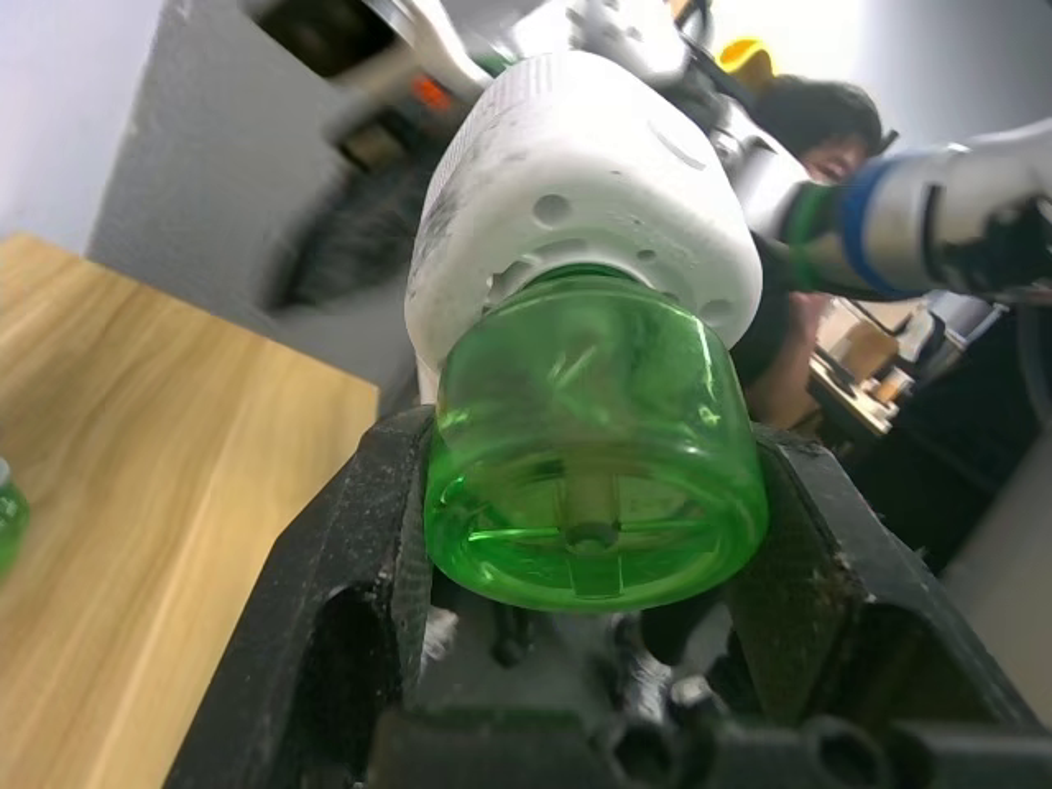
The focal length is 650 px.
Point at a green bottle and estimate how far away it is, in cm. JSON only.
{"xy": [597, 484], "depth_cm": 7.4}
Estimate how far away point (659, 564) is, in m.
0.086
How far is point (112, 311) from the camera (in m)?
0.492
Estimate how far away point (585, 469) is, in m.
0.073
